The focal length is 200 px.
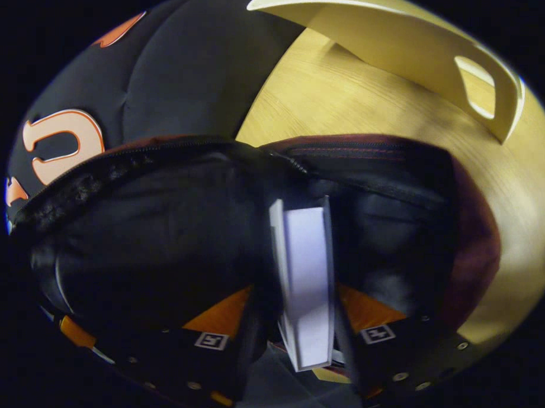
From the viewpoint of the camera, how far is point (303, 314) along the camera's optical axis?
0.094 metres

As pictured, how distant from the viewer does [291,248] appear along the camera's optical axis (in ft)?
0.315

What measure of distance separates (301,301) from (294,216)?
55 millimetres

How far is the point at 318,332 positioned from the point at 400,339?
65 mm

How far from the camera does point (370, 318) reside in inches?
2.59

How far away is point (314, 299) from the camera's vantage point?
96mm

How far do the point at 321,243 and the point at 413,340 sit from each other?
0.239 ft

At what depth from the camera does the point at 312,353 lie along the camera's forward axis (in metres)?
0.093

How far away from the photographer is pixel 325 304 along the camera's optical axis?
9.7 centimetres

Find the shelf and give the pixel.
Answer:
[407, 48]

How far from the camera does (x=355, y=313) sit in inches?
2.88

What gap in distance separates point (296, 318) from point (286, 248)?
5.0 cm

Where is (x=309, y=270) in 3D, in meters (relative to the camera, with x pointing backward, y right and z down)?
(-0.097, 0.020, 0.040)

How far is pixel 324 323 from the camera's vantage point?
9.6cm

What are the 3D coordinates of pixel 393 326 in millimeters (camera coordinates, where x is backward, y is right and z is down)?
(-54, 51, 57)
